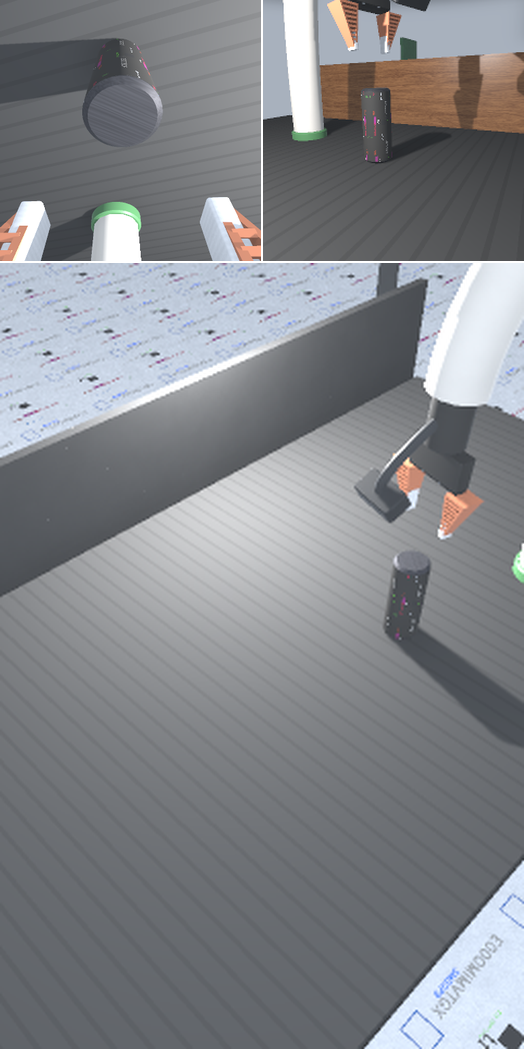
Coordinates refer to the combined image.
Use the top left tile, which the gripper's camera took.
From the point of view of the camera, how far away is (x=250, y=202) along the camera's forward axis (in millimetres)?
399

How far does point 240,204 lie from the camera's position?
400mm

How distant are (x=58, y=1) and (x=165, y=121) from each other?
0.187 meters

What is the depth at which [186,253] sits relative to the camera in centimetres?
48.0

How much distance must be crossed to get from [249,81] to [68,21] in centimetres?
22.3

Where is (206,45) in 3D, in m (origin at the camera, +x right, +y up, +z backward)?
(0.085, 0.095, -0.250)

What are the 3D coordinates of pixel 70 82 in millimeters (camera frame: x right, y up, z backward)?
(-73, 59, -262)

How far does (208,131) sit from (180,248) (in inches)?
11.54

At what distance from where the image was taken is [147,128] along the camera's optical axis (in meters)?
0.146

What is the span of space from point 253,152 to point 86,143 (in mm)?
249

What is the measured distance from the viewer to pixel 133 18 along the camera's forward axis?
23.1 cm

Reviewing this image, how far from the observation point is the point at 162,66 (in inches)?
10.23

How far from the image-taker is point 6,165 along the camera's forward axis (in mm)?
326

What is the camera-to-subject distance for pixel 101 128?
14.4 cm
